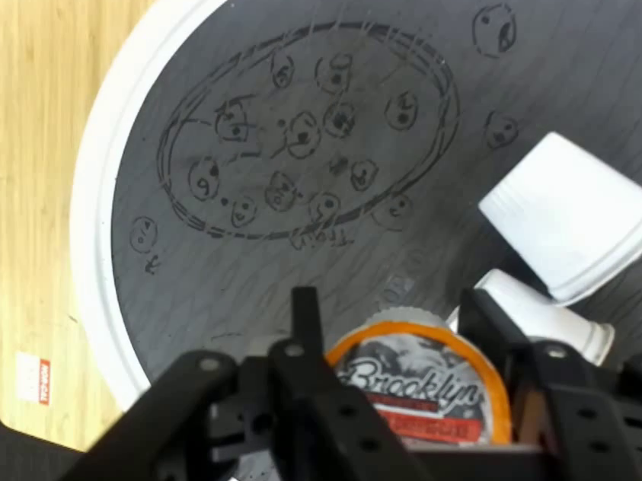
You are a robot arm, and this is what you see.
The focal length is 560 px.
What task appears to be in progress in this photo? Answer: The gripper appears to be picking up or moving a round, labelled container over a dark surface.
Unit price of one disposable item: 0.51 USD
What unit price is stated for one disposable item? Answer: The stated unit price is 0.51 USD.
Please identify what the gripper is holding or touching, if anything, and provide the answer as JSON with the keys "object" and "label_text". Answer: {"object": "round container with an orange rim", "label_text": "Brooklyn"}
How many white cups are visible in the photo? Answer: Two white cups
The small white cup at (414, 381) is how far from the spot at pixel (325, 287), in inches? Answer: 4.3
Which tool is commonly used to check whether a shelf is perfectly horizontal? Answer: A spirit level
